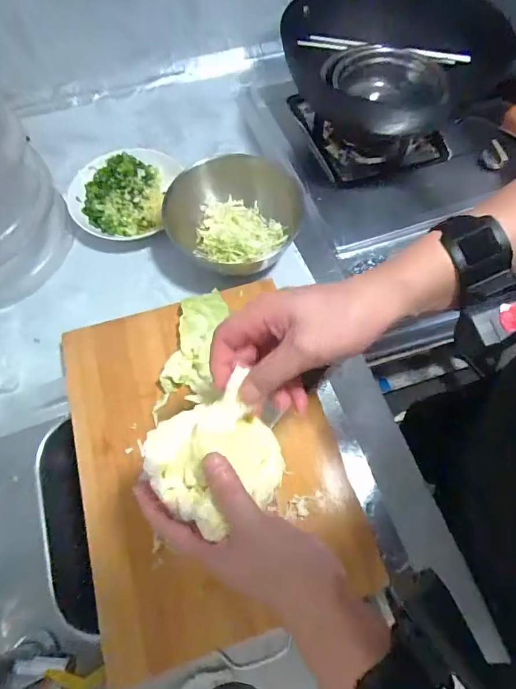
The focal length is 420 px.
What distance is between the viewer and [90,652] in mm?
410

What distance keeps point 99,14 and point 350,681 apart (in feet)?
2.97

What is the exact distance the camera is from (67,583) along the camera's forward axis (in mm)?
434

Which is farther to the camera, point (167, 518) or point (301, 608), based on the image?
point (167, 518)

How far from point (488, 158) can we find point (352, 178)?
0.21 metres

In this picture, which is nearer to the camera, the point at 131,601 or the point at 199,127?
the point at 131,601

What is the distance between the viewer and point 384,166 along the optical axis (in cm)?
68.3

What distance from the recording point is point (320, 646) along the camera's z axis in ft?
0.83

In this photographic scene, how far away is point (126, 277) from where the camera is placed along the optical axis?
23.87 inches

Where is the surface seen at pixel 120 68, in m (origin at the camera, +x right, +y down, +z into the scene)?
(-0.248, -0.498, 0.757)

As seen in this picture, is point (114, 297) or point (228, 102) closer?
point (114, 297)

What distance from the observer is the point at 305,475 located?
1.526 feet

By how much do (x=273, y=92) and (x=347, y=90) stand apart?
16.3 cm

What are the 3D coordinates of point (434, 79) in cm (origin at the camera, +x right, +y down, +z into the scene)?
(27.0, -40.6, 64.1)

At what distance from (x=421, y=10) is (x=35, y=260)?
0.71 metres

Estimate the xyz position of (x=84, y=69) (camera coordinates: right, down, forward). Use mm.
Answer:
(-305, -483, 737)

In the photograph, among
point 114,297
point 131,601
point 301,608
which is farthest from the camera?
point 114,297

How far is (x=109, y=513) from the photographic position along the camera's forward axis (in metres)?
0.41

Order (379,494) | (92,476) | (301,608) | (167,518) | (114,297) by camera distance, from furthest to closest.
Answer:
(114,297) > (379,494) > (92,476) > (167,518) > (301,608)

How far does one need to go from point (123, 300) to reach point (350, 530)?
0.42 m

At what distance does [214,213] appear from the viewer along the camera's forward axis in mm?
629

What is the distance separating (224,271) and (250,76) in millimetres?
448

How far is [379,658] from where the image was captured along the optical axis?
24.6 centimetres
